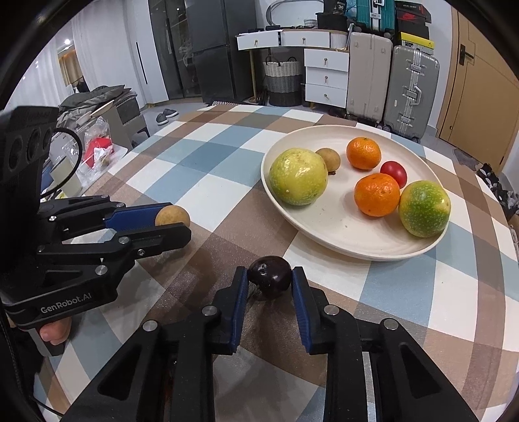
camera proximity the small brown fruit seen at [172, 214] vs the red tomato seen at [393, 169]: the small brown fruit
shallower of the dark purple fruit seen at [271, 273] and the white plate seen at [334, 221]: the dark purple fruit
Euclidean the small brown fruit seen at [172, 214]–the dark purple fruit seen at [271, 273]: 8.1 centimeters
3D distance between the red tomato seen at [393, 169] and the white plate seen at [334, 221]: 9.0 centimeters
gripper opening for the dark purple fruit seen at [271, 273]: 2.5 centimeters
